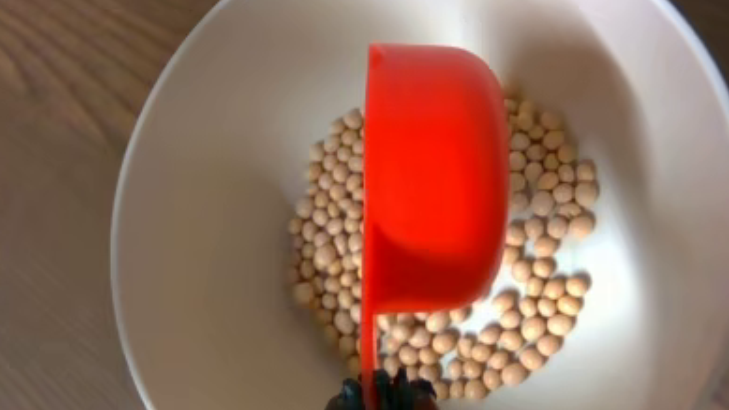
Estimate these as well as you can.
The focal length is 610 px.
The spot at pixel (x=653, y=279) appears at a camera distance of 16 centimeters.
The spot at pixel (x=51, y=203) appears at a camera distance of 33 centimeters.
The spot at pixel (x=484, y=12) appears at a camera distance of 18 centimeters.
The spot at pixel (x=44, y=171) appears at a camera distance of 34 centimeters.
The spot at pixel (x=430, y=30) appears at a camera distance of 20 centimeters.
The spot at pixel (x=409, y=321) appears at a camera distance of 21 centimeters.
